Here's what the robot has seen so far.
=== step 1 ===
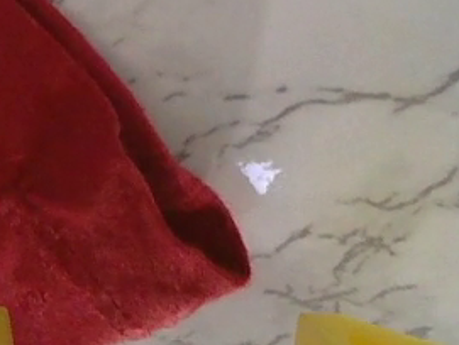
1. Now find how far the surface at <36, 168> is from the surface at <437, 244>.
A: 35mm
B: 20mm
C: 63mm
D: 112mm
C: 63mm
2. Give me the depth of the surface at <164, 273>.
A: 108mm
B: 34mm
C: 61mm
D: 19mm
A: 108mm
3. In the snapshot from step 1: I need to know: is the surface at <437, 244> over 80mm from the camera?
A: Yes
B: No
A: Yes
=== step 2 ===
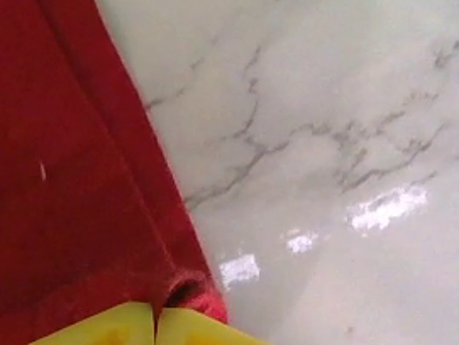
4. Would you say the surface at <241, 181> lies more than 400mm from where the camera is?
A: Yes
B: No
B: No
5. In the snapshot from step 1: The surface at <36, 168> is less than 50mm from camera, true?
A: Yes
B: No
B: No
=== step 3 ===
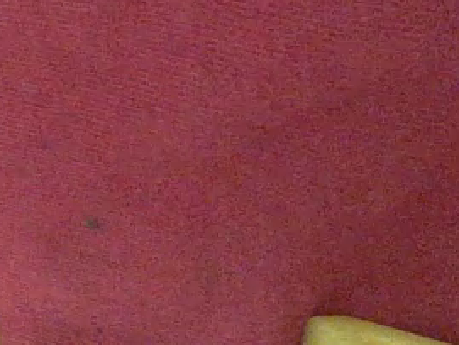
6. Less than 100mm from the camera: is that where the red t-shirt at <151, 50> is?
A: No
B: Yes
B: Yes
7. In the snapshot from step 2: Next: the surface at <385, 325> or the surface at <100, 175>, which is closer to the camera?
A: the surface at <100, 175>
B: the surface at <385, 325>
A: the surface at <100, 175>
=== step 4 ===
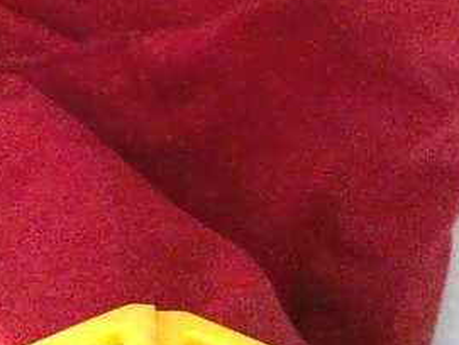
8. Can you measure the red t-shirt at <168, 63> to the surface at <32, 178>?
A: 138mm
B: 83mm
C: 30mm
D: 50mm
D: 50mm
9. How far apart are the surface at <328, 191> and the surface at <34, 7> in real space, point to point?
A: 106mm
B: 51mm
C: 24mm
A: 106mm
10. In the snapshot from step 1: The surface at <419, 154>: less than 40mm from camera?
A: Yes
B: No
B: No
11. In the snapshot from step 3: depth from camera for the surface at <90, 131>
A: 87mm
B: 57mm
A: 87mm
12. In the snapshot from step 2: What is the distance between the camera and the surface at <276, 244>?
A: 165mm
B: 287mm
A: 165mm
